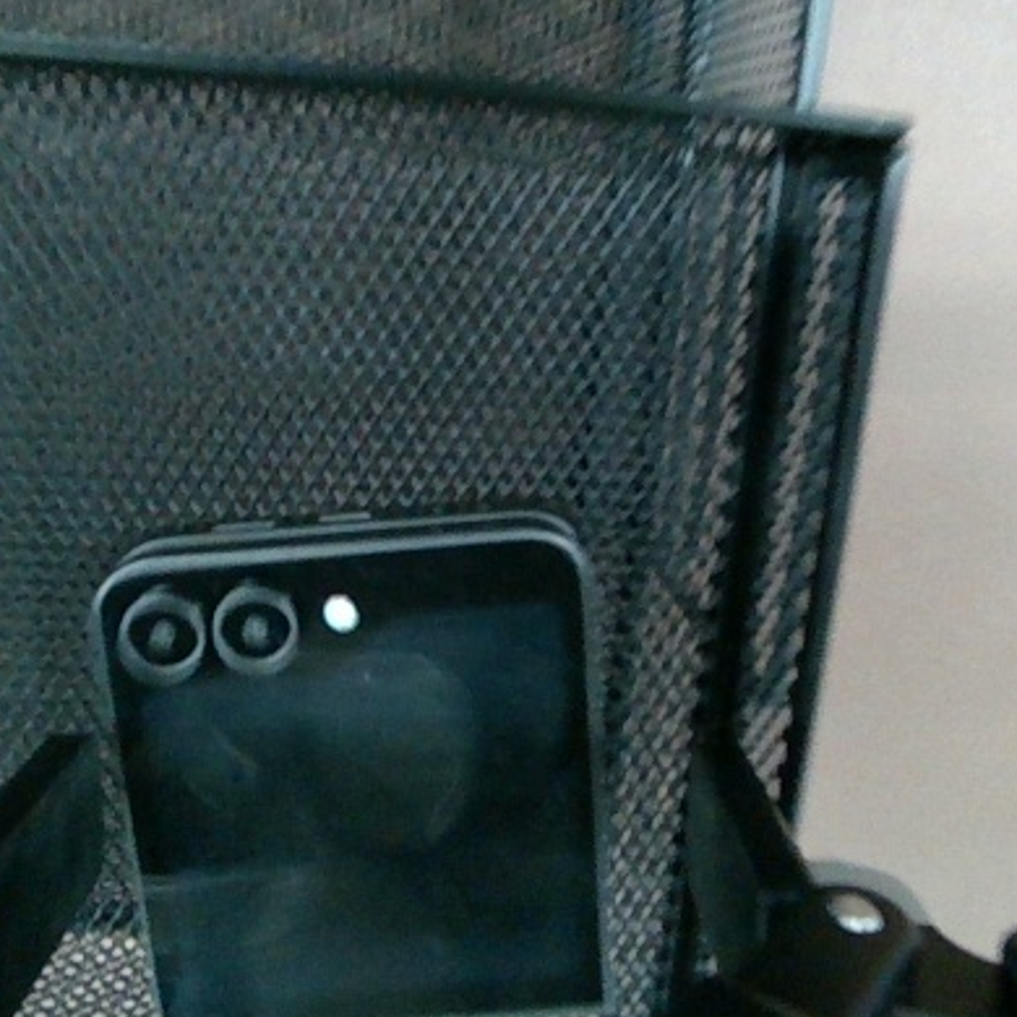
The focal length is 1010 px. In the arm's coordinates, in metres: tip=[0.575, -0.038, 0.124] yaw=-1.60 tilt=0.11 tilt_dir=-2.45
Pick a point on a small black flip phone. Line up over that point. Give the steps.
Small black flip phone: at (361, 801)
Where the gripper would land: (404, 767)
Gap right in the picture ≈ -0.007 m
Gap up in the picture ≈ 0.000 m
Picture right, in the arm's axes = (cos(yaw), sin(yaw)) = (cos(-1.60), sin(-1.60)) = (-0.029, -1.000)
Picture up, in the arm's axes = (-sin(yaw), cos(yaw)) = (1.000, -0.029)
Move = gap right × picture right + gap up × picture up = -0.007 × (-0.029, -1.000) + 0.000 × (1.000, -0.029) = (0.000, 0.007) m
Target = tip + move = (0.575, -0.038) + (0.000, 0.007) = (0.575, -0.031) m
Length of the move = √(0.000² + 0.007²) = 0.007 m
Lined up before the move (within 0.02 m)? 0.007 < 0.02, so yes
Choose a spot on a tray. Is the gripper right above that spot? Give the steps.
Tray: at (282, 290)
Where the gripper would land: (404, 767)
Gap right in the picture ≈ -0.027 m
Gap up in the picture ≈ 0.068 m
Picture right, in the arm's axes = (cos(yaw), sin(yaw)) = (cos(-1.60), sin(-1.60)) = (-0.029, -1.000)
Picture up, in the arm's axes = (-sin(yaw), cos(yaw)) = (1.000, -0.029)
Move = gap right × picture right + gap up × picture up = -0.027 × (-0.029, -1.000) + 0.068 × (1.000, -0.029) = (0.069, 0.025) m
Target = tip + move = (0.575, -0.038) + (0.069, 0.025) = (0.644, -0.013) m
Length of the move = √(0.069² + 0.025²) = 0.073 m
Lined up (within 0.02 m)? 0.073 ≥ 0.02, so no
